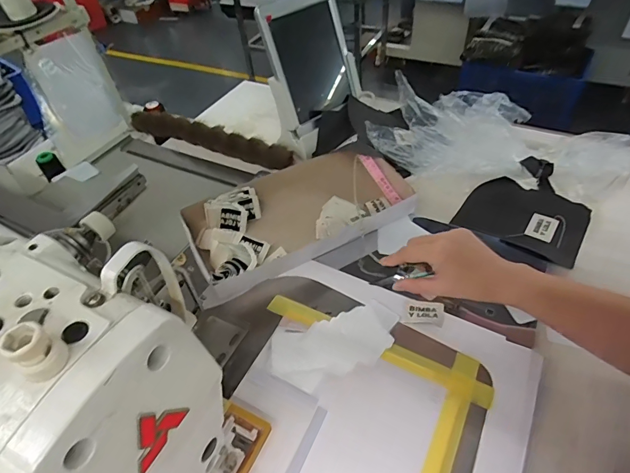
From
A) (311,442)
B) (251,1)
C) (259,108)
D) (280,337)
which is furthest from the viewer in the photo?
(251,1)

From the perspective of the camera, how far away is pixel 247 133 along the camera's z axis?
0.826m

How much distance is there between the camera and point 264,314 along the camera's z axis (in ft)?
1.611

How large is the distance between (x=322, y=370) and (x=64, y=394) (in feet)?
0.990

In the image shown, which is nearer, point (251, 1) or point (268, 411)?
point (268, 411)

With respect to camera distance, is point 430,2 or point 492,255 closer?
point 492,255

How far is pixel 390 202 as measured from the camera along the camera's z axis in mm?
611

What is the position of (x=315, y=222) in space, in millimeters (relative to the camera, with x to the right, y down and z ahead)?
(1, -20, 607)

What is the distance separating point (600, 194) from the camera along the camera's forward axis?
0.620m

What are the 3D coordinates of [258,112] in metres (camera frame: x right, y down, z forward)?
(-0.127, -0.282, 0.924)

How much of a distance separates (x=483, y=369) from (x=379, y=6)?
7.741 ft

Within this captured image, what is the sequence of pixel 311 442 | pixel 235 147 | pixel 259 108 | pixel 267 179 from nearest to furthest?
pixel 311 442
pixel 267 179
pixel 235 147
pixel 259 108

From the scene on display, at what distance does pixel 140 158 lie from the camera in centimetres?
73.9

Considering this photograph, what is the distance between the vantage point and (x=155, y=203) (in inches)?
27.74

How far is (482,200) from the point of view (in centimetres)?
65.9

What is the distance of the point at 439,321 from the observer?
0.476m

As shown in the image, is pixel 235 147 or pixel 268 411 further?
pixel 235 147

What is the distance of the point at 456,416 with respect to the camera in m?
0.407

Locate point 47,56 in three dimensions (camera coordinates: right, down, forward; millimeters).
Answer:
(-531, -358, 809)

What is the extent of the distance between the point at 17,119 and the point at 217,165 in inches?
41.76

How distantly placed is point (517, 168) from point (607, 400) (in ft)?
1.101

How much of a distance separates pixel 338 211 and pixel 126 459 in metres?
0.437

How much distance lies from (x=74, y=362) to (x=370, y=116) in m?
0.630
